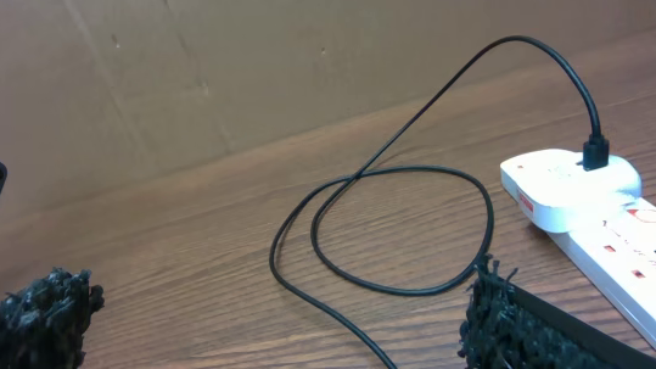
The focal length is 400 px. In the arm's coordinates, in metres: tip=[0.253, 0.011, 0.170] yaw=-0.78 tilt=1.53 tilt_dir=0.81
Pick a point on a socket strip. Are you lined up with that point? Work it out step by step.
Socket strip: at (622, 256)
Spot straight below the gripper: below the image
Gap right in the image ≈ 0.172 m
Gap up in the image ≈ 0.124 m
Image right, in the arm's axes = (cos(yaw), sin(yaw)) = (cos(-0.78), sin(-0.78)) = (0.711, -0.703)
Image up, in the arm's axes = (-sin(yaw), cos(yaw)) = (0.703, 0.711)
Move = gap right · image right + gap up · image up = 0.172 · (0.711, -0.703) + 0.124 · (0.703, 0.711) = (0.209, -0.033) m
Goal = tip + move = (0.253, 0.011) + (0.209, -0.033) = (0.462, -0.022) m
Length of the move = √(0.209² + (-0.033)²) = 0.212 m
Lined up (within 0.02 m)? 0.212 ≥ 0.02, so no
